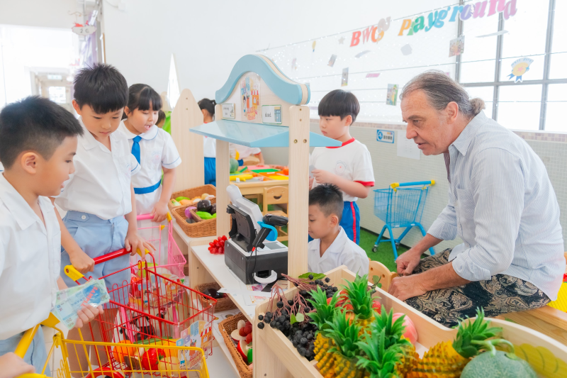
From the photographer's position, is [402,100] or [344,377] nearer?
[344,377]

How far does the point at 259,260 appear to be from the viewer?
5.63ft

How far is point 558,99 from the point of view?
10.7 ft

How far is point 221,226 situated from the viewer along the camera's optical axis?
7.47ft

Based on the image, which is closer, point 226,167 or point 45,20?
point 226,167

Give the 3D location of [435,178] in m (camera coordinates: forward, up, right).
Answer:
(4.04, 0.11, 1.54)

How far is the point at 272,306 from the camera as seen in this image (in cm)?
132

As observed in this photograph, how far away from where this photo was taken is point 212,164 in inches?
171

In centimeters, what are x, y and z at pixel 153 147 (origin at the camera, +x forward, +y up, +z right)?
(284, 30, -92)

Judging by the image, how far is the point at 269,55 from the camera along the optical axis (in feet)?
22.9

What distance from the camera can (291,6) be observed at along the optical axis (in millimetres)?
6973

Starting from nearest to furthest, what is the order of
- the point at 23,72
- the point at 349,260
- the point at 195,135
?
the point at 349,260, the point at 195,135, the point at 23,72

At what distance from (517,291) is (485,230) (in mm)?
317

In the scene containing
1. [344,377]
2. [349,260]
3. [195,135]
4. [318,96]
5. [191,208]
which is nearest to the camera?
[344,377]

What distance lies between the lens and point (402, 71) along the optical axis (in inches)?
195

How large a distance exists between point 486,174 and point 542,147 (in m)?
2.05

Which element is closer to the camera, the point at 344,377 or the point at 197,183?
the point at 344,377

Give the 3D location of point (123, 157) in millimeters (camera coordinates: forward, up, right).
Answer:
(1980, 158, -792)

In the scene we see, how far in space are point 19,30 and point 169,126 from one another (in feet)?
23.5

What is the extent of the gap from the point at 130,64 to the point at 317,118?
2836 mm

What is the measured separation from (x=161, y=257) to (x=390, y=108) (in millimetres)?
3408

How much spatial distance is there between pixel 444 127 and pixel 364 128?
10.8 ft

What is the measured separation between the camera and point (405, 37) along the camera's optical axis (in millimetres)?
4719
